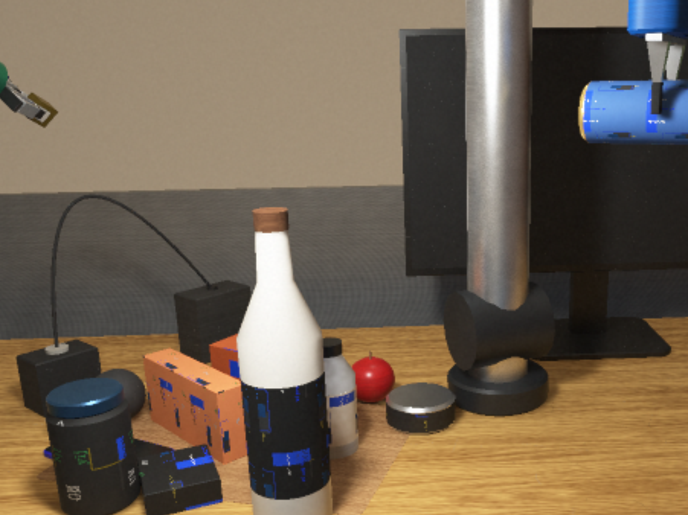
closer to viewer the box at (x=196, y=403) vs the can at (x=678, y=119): the can
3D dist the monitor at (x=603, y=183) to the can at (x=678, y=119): 21 inches
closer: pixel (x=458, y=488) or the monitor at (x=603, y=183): pixel (x=458, y=488)
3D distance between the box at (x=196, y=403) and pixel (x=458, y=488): 12 inches
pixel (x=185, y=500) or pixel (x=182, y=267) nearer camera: pixel (x=185, y=500)
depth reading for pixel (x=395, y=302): 57 inches
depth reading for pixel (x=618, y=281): 56 inches
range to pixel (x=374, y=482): 32 inches
